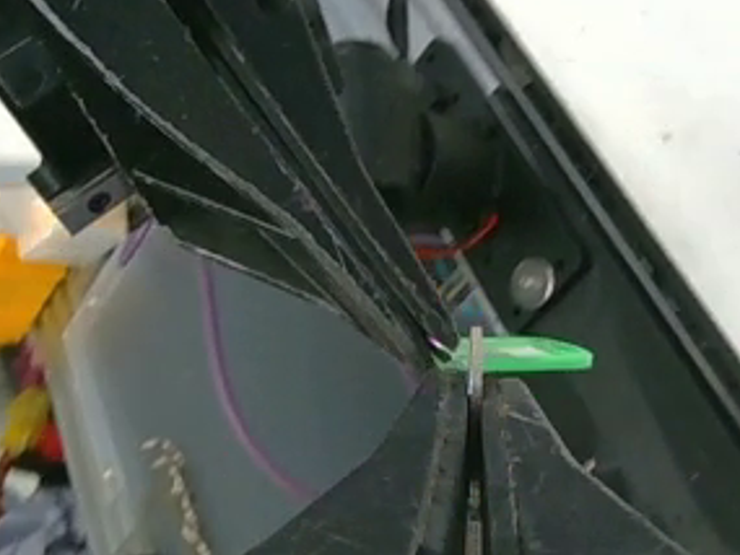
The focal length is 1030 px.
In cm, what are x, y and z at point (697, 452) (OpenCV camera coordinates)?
(16.0, 8.6, 48.7)

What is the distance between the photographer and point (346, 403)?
0.70 metres

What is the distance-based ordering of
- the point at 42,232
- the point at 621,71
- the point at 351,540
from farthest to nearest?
the point at 42,232 → the point at 621,71 → the point at 351,540

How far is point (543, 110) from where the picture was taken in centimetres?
59.4

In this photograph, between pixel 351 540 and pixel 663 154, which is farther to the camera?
pixel 663 154

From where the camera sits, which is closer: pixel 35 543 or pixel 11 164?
pixel 11 164

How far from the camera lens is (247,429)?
785 millimetres

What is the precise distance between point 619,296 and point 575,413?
6.8 centimetres

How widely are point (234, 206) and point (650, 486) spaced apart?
1.134ft

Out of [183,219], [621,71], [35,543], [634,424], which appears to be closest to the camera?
[183,219]

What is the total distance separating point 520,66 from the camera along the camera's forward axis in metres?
0.61

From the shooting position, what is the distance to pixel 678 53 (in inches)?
20.60

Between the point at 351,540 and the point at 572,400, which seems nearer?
the point at 351,540

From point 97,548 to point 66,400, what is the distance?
15.5 cm

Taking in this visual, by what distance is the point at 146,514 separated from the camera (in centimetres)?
87.1

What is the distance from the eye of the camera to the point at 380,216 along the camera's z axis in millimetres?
212

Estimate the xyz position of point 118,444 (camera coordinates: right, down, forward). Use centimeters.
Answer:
(-22.0, 14.8, 93.7)

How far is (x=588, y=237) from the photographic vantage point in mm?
554

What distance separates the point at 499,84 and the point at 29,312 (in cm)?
63.6

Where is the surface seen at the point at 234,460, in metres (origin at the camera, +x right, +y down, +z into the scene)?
(-0.100, 0.138, 0.792)

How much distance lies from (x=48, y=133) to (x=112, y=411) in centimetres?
75.0

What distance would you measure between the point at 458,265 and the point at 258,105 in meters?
0.42

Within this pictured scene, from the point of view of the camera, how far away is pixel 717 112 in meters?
0.50
